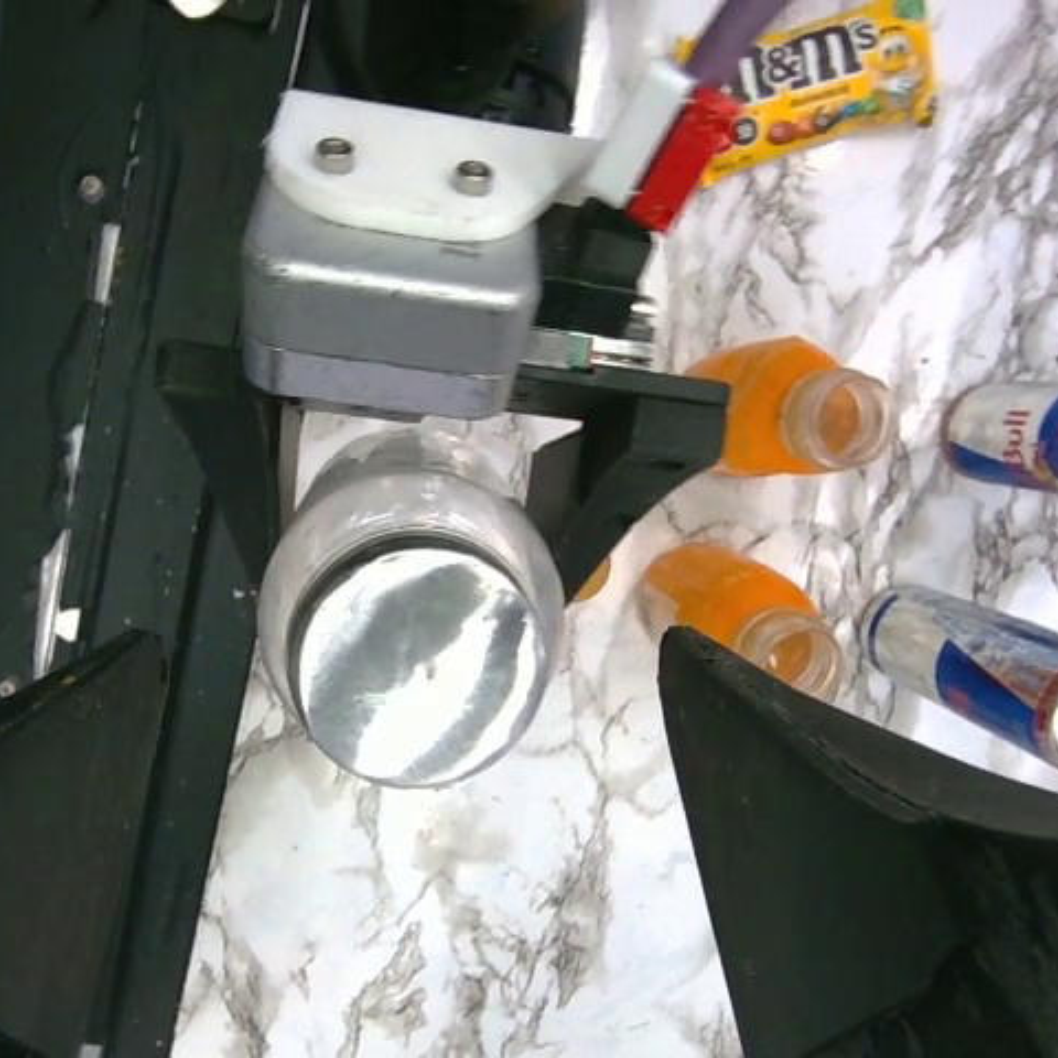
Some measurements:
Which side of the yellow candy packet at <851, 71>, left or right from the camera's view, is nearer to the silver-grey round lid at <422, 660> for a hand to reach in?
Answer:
left
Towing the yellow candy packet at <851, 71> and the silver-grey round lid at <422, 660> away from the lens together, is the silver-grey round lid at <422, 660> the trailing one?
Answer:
yes
